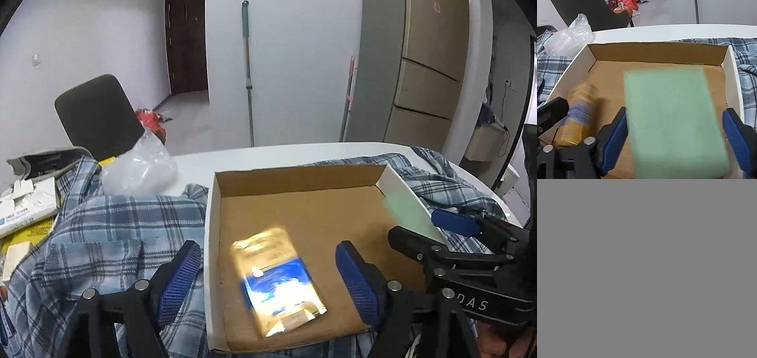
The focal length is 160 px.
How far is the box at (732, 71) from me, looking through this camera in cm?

Roughly 16.3 cm.

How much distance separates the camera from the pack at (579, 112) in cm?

About 19.5 cm from the camera.

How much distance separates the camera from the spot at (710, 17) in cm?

Maybe 112.7 cm.

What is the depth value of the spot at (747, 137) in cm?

The spot at (747, 137) sits about 7.2 cm away.

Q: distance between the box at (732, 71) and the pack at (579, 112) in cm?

Somewhere around 20.1 cm.

